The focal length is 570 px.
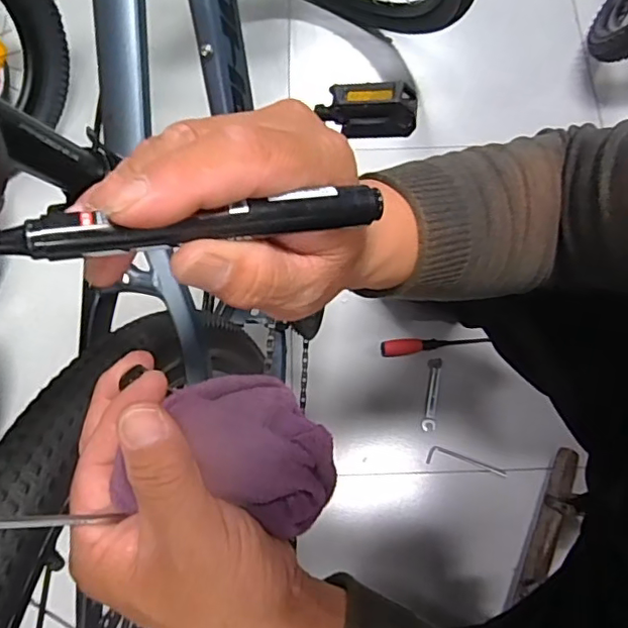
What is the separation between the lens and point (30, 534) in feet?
0.937

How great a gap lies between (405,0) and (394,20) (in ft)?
0.265

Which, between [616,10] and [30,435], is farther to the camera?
[616,10]

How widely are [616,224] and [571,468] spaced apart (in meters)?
0.613

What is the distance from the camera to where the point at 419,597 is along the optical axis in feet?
2.642

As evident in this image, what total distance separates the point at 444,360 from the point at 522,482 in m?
0.219

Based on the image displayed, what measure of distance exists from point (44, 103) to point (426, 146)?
0.713 m

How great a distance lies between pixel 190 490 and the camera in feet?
0.752

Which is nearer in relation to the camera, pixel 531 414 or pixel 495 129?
pixel 531 414

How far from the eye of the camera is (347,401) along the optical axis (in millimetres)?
904

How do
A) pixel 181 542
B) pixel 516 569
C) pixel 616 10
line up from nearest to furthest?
pixel 181 542 → pixel 516 569 → pixel 616 10

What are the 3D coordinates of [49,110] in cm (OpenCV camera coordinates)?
(-48.5, -37.4, 106.9)

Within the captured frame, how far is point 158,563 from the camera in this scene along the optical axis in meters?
0.222

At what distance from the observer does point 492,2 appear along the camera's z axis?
1221mm

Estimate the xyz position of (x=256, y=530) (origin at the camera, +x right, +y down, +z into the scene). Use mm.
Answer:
(-25, 94, 246)

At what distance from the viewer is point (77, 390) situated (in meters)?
0.348

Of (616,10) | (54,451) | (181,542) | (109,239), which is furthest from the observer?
(616,10)

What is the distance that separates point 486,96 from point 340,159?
1.035 metres

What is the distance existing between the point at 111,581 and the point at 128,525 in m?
0.021

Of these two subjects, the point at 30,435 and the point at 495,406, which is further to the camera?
the point at 495,406

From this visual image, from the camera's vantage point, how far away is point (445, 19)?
38.77 inches

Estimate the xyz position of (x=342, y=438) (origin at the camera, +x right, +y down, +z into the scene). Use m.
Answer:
(0.045, 0.195, 0.888)

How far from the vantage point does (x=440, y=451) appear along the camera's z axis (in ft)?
2.910
